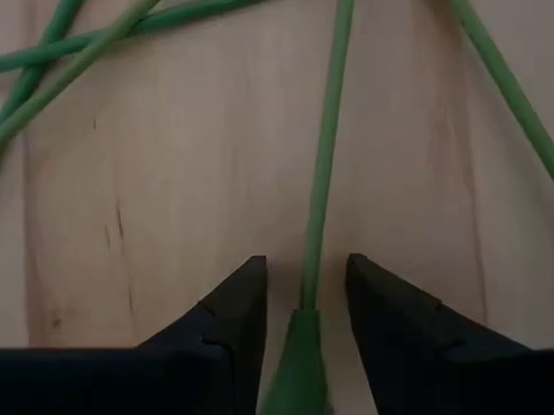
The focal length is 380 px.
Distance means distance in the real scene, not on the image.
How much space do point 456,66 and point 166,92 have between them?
91mm

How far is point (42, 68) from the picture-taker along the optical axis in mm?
120

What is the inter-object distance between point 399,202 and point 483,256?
1.14 inches

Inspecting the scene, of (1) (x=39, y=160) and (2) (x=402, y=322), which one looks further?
(1) (x=39, y=160)

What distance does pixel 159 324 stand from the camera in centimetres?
11.3

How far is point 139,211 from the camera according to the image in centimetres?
11.6

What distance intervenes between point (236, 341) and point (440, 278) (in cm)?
7.3

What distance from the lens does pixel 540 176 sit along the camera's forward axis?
0.110 m

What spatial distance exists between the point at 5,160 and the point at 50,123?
0.019 meters

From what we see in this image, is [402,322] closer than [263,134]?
Yes

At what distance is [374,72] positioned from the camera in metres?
0.116

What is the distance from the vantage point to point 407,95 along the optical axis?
115mm

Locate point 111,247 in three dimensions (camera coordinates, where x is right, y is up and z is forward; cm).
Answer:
(-5.2, -1.2, 11.6)

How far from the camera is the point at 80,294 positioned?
0.115m

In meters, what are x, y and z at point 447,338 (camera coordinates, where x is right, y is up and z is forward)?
(0.028, -0.022, 0.061)

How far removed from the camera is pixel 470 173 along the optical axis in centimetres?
11.2

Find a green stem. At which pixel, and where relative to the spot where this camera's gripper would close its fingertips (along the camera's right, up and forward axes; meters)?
(323,173), offset (0.004, 0.030, 0.001)

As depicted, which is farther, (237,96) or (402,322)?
(237,96)
